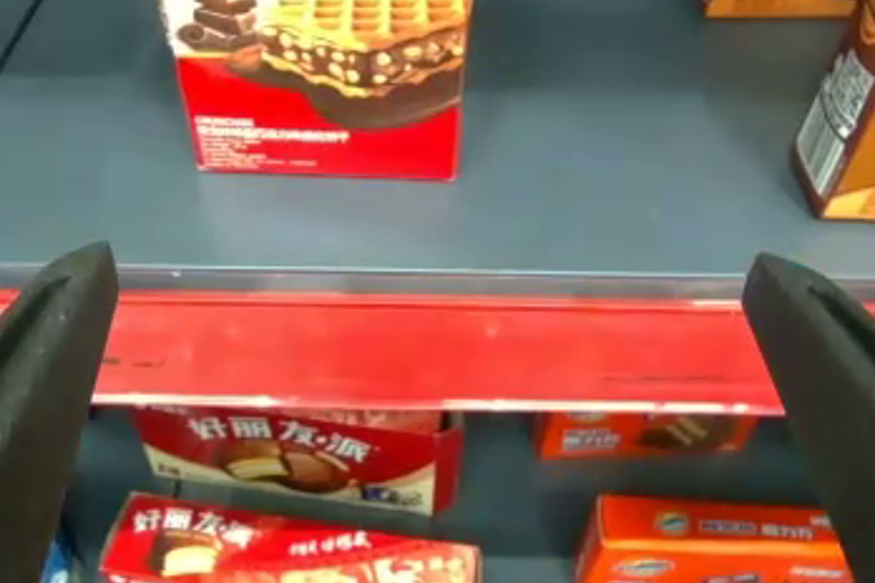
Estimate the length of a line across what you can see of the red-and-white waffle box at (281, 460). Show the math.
Real span ≈ 26.6 cm
Edges: (148, 457), (457, 464)
Span in pixels = √((457 - 148)² + (464 - 457)²) = 309 px
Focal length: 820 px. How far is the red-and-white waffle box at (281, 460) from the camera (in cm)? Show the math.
Depth = focal length · real span / span in pixels = 820 · 26.6 / 309 = 70.6 cm
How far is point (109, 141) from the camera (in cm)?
34.5
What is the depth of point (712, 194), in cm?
32.8
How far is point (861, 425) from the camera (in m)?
0.093
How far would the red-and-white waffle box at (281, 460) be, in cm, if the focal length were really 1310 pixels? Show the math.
Depth = focal length · real span / span in pixels = 1310 · 26.6 / 309 = 112.8 cm
